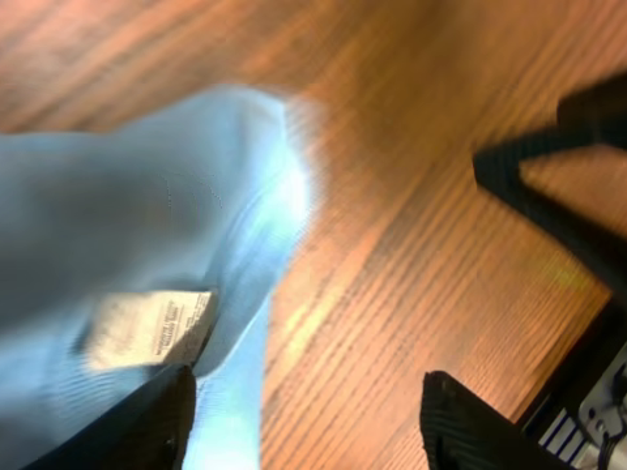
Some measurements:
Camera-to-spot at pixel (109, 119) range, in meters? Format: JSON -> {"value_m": 0.151}
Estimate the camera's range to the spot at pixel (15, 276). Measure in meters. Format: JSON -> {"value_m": 0.146}
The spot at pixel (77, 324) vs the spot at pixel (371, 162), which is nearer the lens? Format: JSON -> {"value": "spot at pixel (77, 324)"}
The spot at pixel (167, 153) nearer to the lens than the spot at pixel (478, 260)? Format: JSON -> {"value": true}
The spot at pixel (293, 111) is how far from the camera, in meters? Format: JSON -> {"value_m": 0.180}
